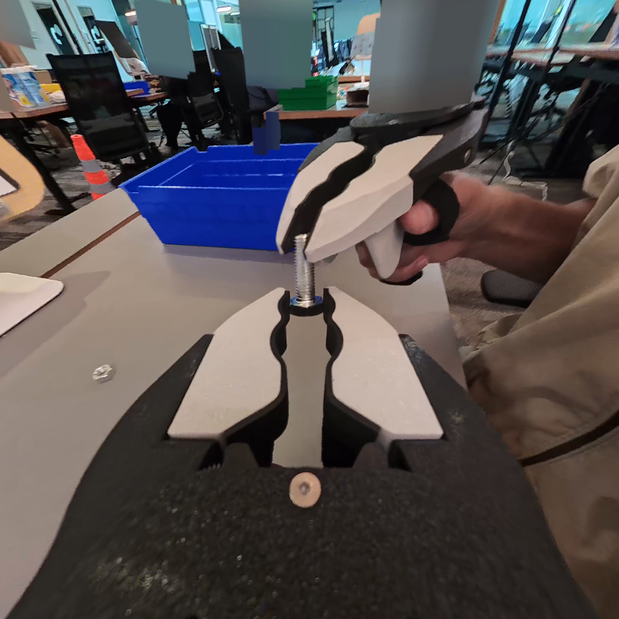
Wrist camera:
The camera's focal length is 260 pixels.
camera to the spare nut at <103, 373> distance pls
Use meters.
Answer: Estimated at 0.262 m.
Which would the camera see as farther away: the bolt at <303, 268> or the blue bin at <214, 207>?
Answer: It's the blue bin.
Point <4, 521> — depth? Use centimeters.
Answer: Maybe 18.5 cm.
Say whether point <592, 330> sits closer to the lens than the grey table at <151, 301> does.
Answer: yep
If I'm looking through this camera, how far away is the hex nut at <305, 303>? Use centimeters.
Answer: It's 12.3 cm away.
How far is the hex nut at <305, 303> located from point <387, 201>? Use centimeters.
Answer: Roughly 5.7 cm in a straight line.
